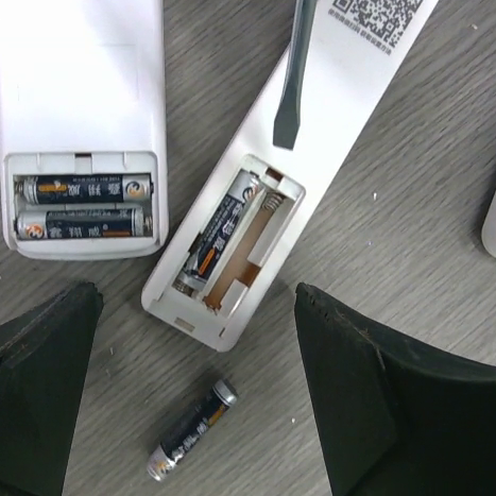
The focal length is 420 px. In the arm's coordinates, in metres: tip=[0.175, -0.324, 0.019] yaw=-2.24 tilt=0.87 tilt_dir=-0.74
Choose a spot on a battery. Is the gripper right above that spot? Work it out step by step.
Battery: pixel (190, 427)
Going straight down, the gripper lands at: (195, 294)
Gap right in the image ≈ -0.002 m
Gap up in the image ≈ -0.049 m
Image right, in the arm's axes = (cos(yaw), sin(yaw)) = (cos(-2.24), sin(-2.24)) = (-0.620, -0.784)
Image up, in the arm's axes = (-sin(yaw), cos(yaw)) = (0.784, -0.620)
Move = gap right * image right + gap up * image up = -0.002 * (-0.620, -0.784) + (-0.049) * (0.784, -0.620) = (-0.037, 0.032) m
Target = tip + move = (0.175, -0.324) + (-0.037, 0.032) = (0.138, -0.292) m
Distance to move = sqrt((-0.037)^2 + 0.032^2) = 0.049 m
Lined up (within 0.02 m)? 0.049 >= 0.02, so no
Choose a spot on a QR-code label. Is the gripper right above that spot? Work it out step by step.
QR-code label: pixel (379, 13)
Going straight down, the gripper lands at: (195, 294)
Gap right in the image ≈ 0.060 m
Gap up in the image ≈ 0.095 m
Image right, in the arm's axes = (cos(yaw), sin(yaw)) = (cos(-2.24), sin(-2.24)) = (-0.620, -0.784)
Image up, in the arm's axes = (-sin(yaw), cos(yaw)) = (0.784, -0.620)
Move = gap right * image right + gap up * image up = 0.060 * (-0.620, -0.784) + 0.095 * (0.784, -0.620) = (0.037, -0.106) m
Target = tip + move = (0.175, -0.324) + (0.037, -0.106) = (0.212, -0.430) m
Distance to move = sqrt(0.037^2 + (-0.106)^2) = 0.112 m
Lined up (within 0.02 m)? 0.112 >= 0.02, so no
